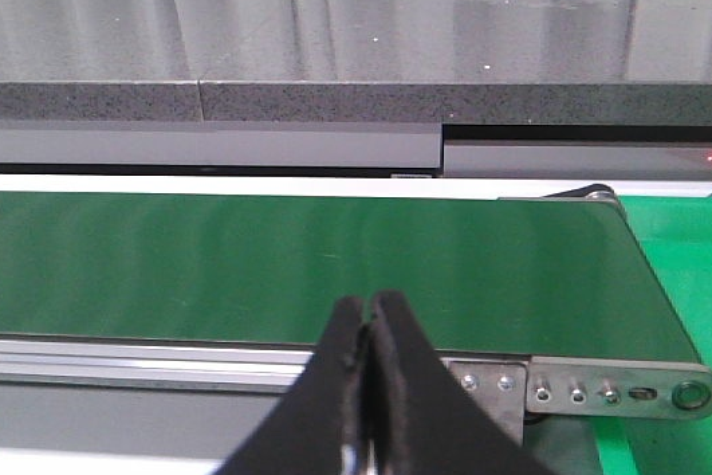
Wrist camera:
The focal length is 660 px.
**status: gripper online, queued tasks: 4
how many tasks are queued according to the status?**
4 tasks

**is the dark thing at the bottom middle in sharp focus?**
no, it's blurry compared with the rest of the scene.

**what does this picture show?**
a flat green surface with a metal rail along its front edge, a speckled grey stone-like ledge behind it, and a blurry dark gripper in the foreground.

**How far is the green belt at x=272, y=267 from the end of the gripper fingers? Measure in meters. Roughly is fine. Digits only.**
0.25

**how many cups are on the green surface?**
none

